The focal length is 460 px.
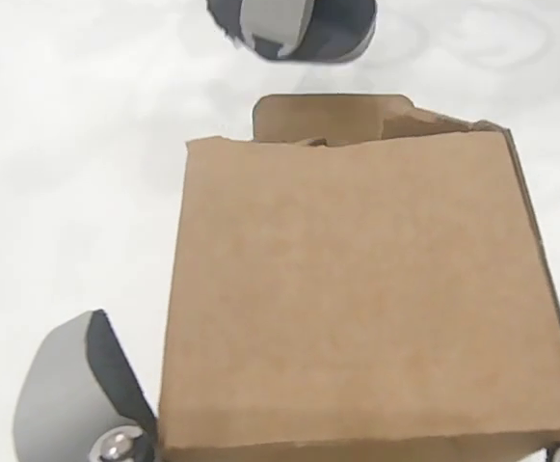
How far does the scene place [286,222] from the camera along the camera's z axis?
0.355 feet

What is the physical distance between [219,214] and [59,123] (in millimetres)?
189

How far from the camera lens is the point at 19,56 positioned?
30.9 cm

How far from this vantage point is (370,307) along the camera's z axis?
3.60 inches

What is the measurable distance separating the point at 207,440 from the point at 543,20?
325mm

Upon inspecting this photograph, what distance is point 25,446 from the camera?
0.281 ft

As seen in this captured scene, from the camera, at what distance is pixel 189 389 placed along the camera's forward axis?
84 millimetres

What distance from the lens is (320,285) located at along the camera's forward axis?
0.096m

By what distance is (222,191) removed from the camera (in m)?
0.117

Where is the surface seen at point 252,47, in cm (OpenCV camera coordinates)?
(-0.9, -6.1, 17.3)

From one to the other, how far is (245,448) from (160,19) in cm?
29.7

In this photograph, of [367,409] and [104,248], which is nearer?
[367,409]

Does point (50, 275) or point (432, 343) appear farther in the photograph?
point (50, 275)

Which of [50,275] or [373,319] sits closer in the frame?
[373,319]

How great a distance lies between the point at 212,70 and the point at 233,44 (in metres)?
0.025

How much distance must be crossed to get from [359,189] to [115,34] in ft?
0.828

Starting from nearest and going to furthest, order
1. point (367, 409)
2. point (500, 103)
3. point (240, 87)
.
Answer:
point (367, 409) < point (500, 103) < point (240, 87)

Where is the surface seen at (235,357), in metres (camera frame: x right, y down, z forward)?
(-0.009, 0.024, 0.087)

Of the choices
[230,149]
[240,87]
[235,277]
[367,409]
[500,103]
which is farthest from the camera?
[240,87]

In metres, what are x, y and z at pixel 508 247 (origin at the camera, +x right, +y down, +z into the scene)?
(0.050, 0.003, 0.097)

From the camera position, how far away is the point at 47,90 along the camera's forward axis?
0.938ft

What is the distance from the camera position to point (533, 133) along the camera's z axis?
0.763ft

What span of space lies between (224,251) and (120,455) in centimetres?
4.6
